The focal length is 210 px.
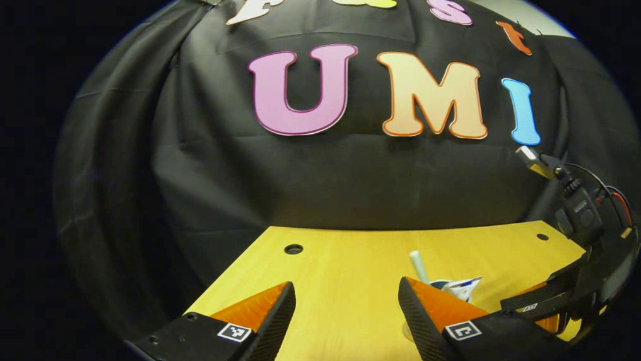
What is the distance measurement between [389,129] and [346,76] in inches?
8.29

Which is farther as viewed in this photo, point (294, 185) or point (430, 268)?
point (294, 185)

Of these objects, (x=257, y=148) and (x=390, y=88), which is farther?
(x=257, y=148)

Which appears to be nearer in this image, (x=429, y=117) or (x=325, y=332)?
(x=325, y=332)

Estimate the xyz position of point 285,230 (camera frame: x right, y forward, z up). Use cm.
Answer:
(-11.6, 62.4, -18.0)

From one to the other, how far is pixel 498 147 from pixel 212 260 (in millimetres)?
1141

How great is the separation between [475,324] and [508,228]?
2.339 ft

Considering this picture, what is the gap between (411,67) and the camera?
1.514 feet

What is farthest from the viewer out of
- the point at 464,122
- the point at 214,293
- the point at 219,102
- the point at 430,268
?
the point at 219,102

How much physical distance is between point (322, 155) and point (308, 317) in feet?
1.467

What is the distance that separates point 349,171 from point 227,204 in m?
0.405

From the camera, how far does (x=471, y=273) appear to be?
304 millimetres

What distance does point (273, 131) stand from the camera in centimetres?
55.0

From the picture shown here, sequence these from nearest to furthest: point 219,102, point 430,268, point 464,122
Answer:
1. point 430,268
2. point 464,122
3. point 219,102

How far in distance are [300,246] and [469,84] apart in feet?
2.521

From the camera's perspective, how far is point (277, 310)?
0.094m

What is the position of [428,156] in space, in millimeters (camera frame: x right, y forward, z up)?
(309, 523, 84)

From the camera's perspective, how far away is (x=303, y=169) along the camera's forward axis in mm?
574

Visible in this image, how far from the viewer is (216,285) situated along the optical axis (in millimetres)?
348

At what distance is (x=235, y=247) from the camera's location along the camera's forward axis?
634 millimetres

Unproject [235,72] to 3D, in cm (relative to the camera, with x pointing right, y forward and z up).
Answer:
(-28.2, 51.1, 38.9)

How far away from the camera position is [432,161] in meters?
0.524

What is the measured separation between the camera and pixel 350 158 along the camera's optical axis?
0.552 meters
